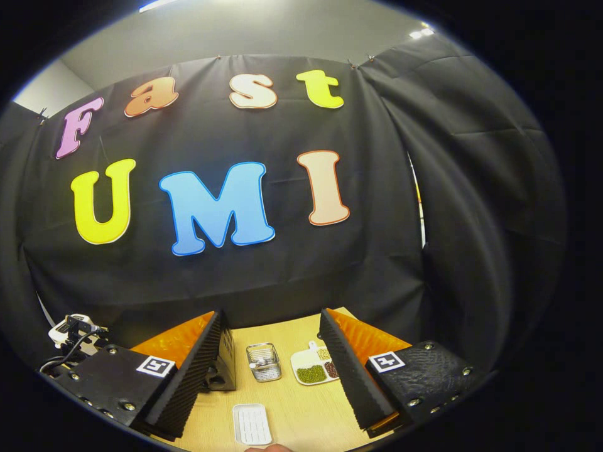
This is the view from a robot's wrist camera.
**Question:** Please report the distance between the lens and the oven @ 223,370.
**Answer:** 29.0 cm.

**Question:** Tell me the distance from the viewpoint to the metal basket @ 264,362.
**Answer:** 39.6 cm.

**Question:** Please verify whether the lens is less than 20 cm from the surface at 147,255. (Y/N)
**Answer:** N.

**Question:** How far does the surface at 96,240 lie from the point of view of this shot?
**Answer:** 39.6 cm.

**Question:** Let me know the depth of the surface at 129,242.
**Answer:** 45.5 cm.

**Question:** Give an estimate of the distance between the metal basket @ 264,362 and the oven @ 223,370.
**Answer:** 13.6 cm.

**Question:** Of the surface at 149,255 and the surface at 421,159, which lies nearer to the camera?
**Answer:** The surface at 149,255.

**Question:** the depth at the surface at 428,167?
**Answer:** 59.5 cm.

